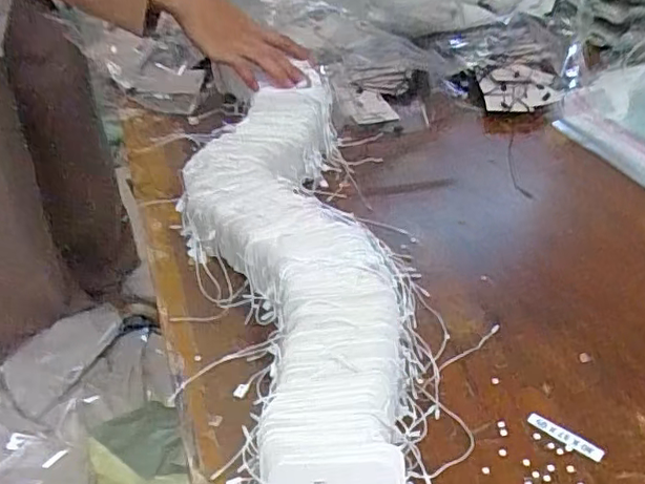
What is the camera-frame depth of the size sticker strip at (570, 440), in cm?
39.0
